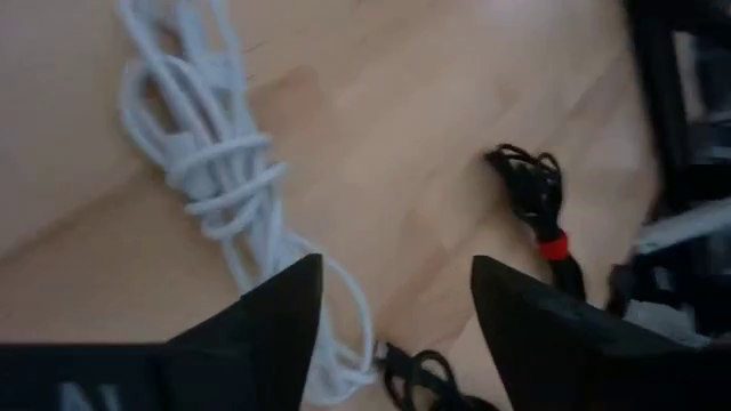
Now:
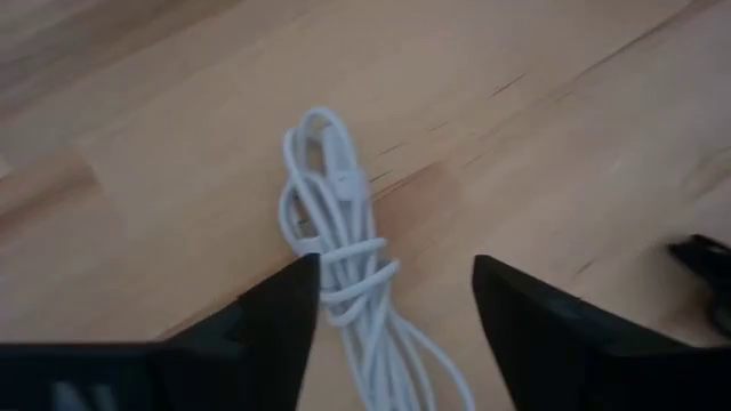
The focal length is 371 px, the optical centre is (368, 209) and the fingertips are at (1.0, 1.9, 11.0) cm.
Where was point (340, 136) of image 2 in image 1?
[213, 12]
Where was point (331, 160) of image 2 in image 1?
[196, 42]
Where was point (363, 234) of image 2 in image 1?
[244, 129]
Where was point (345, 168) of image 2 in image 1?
[223, 50]
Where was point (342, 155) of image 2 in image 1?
[216, 35]
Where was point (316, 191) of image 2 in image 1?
[182, 77]
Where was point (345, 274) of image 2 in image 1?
[229, 174]
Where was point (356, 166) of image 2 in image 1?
[237, 48]
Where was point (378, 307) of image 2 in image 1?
[274, 210]
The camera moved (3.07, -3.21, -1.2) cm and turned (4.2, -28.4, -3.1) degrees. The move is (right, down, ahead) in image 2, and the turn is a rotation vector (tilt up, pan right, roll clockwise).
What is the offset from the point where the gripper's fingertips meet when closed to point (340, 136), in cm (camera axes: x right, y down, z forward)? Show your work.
Match in image 1: (213, 12)
Lens distortion: small
With the camera's turn undone = (213, 12) rotated by (-4.2, 28.4, 3.1) degrees = (416, 55)
Parallax in y = 55 - 136 = -81 px
Pixels from centre = 55 - 209 = -154 px
Depth = (focal length * move down - pixels from centre * move ahead) / parallax = (371 * (-3.21) - (-154) * (-1.2)) / (-81) = (-1190.91 - 184.8) / (-81) = -1375.71 / (-81) = 17.0 cm
Right of the camera = (x - centre x) * depth / focal length = (340 - 368) * 17.0 / 371 = -1.3 cm
Down from the camera = (y - centre y) * depth / focal length = (136 - 209) * 17.0 / 371 = -3.3 cm
From the fingertips = (right, down, depth) - fingertips = (-1.3, -3.3, 17.0) - (1.0, 1.9, 11.0) = (-2.3, -5.2, 6.0) cm
Between the fingers? no
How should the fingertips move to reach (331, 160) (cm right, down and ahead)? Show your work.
Match in image 1: (196, 42)
Lens distortion: small
With the camera's turn undone = (196, 42) rotated by (-4.2, 28.4, 3.1) degrees = (400, 83)
Parallax in y = 83 - 160 = -77 px
Pixels from centre = 83 - 209 = -126 px
Depth = (focal length * move down - pixels from centre * move ahead) / parallax = (371 * (-3.21) - (-126) * (-1.2)) / (-77) = (-1190.91 - 151.2) / (-77) = -1342.11 / (-77) = 17.4 cm
Right of the camera = (x - centre x) * depth / focal length = (331 - 368) * 17.4 / 371 = -1.7 cm
Down from the camera = (y - centre y) * depth / focal length = (160 - 209) * 17.4 / 371 = -2.3 cm
From the fingertips = (right, down, depth) - fingertips = (-1.7, -2.3, 17.4) - (1.0, 1.9, 11.0) = (-2.7, -4.2, 6.4) cm
Between the fingers? no
